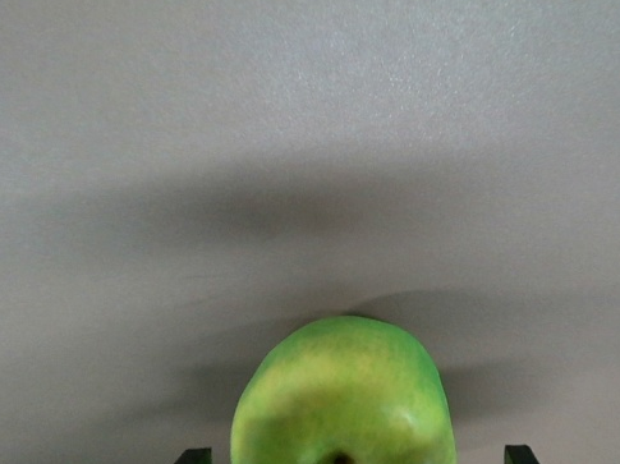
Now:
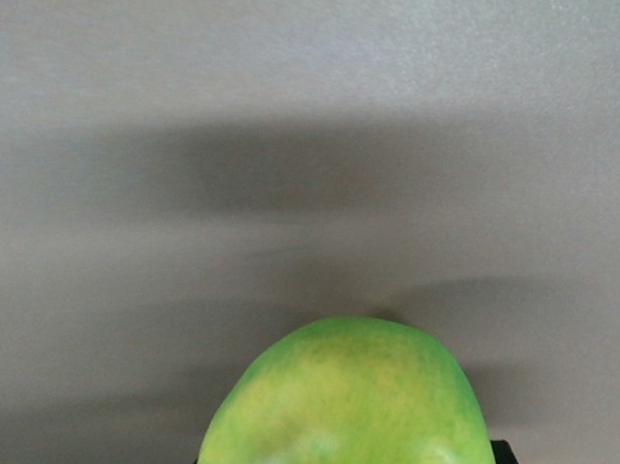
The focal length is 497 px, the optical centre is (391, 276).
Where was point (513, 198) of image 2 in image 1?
[388, 234]
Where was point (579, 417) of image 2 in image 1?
[484, 412]
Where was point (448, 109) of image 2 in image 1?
[320, 169]
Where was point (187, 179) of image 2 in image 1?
[115, 252]
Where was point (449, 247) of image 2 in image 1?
[342, 281]
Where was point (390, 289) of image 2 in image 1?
[299, 322]
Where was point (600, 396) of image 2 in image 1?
[498, 392]
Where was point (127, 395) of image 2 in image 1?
[88, 443]
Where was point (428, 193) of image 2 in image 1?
[317, 239]
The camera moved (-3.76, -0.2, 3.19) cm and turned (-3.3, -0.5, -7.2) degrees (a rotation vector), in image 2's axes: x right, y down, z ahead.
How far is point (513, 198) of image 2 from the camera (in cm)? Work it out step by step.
Match in image 1: (388, 234)
Lens distortion: small
With the camera's turn undone = (388, 234) rotated by (3.3, 0.5, 7.2) degrees = (399, 205)
Shift in x = 399 - 513 = -114 px
Pixels from centre = 399 - 391 = 8 px
Depth = (focal length × move right - pixels from centre × move ahead) / shift = (497 × (-3.76) - 8 × 3.19) / (-114) = (-1868.72 - 25.52) / (-114) = -1894.24 / (-114) = 16.6 cm
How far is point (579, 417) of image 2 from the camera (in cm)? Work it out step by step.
Match in image 1: (484, 412)
Lens distortion: small
With the camera's turn undone = (484, 412) rotated by (3.3, 0.5, 7.2) degrees = (471, 393)
Shift in x = 471 - 579 = -108 px
Pixels from centre = 471 - 391 = 80 px
Depth = (focal length × move right - pixels from centre × move ahead) / shift = (497 × (-3.76) - 80 × 3.19) / (-108) = (-1868.72 - 255.2) / (-108) = -2123.92 / (-108) = 19.7 cm
